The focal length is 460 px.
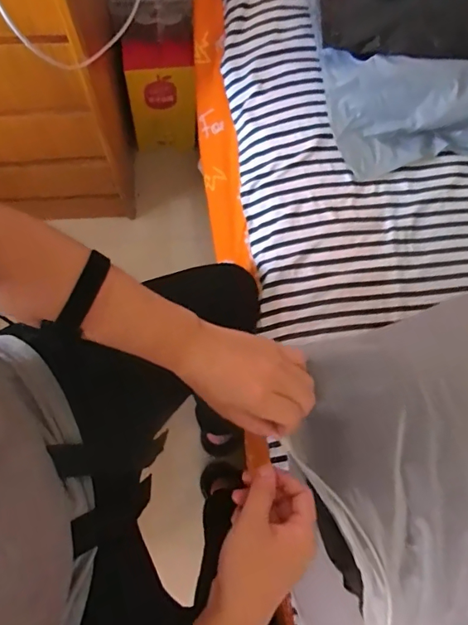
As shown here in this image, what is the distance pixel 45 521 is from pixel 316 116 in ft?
2.052

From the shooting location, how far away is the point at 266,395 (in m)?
0.421

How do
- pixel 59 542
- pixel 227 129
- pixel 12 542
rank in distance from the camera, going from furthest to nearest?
pixel 227 129 > pixel 59 542 > pixel 12 542

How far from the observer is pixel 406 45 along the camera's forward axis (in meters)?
0.651

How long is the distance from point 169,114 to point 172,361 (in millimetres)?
799

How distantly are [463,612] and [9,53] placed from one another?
0.797 meters

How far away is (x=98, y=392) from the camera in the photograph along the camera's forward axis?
0.531m

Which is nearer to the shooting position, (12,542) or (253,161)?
(12,542)

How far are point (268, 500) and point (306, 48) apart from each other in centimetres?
64.3

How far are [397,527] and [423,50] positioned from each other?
24.21 inches

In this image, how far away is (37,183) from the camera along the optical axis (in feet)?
2.904

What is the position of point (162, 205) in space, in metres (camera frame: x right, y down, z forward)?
(-0.187, -0.277, 1.148)

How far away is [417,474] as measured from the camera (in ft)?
1.404

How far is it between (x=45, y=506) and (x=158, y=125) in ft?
2.999

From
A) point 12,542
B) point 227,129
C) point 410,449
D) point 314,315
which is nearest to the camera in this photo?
point 12,542

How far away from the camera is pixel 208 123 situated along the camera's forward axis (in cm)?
84.3

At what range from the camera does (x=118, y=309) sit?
395 mm

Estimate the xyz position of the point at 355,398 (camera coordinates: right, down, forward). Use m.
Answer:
(0.112, 0.079, 0.455)

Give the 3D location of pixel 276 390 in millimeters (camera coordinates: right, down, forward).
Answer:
(35, 67, 425)

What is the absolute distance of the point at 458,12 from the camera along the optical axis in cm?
63.4

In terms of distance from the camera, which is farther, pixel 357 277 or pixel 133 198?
pixel 133 198

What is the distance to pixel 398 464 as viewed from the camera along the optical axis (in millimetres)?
434
